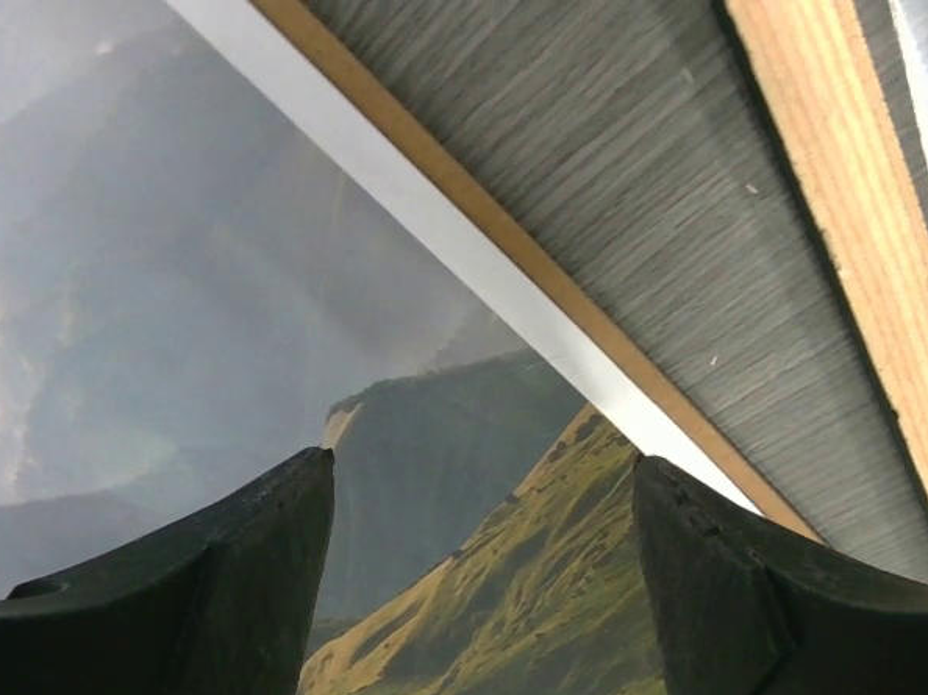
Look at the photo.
Does the hand's line of travel pass the pane @ <139, 308> at a distance of 4 centimetres or less? Reply YES or NO. -> NO
